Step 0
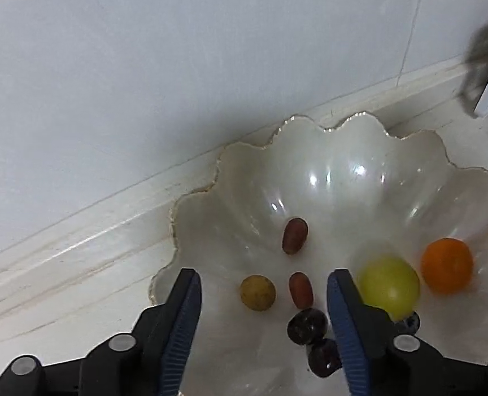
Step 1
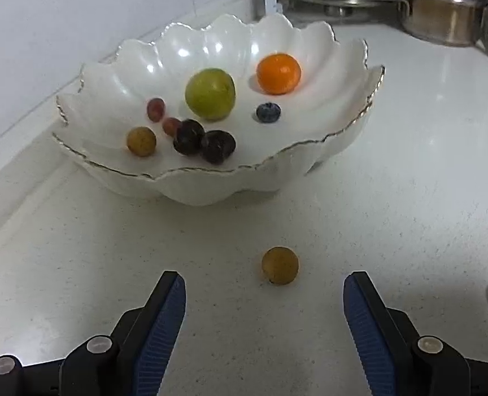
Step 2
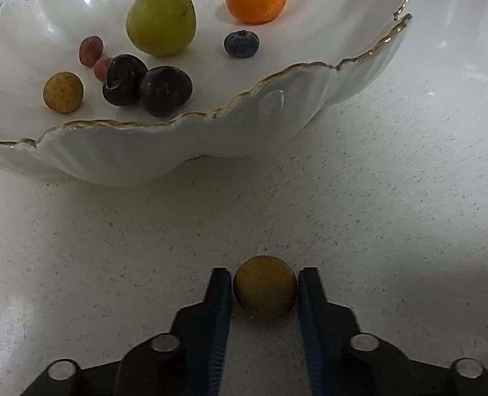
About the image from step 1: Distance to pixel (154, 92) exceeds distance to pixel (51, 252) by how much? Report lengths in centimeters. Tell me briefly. 11.1 centimetres behind.
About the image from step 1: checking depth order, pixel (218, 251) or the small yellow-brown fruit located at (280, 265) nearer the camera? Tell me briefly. The nearer one is the small yellow-brown fruit located at (280, 265).
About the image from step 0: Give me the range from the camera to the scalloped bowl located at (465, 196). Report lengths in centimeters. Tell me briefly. About 25.1 centimetres.
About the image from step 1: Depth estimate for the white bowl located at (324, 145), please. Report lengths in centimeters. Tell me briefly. It's 20.5 centimetres away.
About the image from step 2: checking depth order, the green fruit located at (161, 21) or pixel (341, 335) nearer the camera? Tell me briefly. Pixel (341, 335) is in front.
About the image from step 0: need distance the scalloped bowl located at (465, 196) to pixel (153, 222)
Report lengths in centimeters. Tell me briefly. Somewhere around 26.6 centimetres.
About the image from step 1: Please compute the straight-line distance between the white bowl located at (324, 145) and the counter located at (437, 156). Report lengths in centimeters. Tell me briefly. Around 13.7 centimetres, point to point.
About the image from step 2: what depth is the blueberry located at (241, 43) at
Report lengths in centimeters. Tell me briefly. I'd estimate 20.1 centimetres.
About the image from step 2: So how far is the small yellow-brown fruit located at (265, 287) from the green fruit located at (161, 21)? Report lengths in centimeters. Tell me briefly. My estimate is 16.8 centimetres.
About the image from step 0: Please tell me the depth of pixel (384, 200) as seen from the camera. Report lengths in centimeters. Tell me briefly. Its depth is about 29.0 centimetres.
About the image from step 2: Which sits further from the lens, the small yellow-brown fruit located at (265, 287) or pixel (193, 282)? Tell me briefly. My answer is pixel (193, 282).
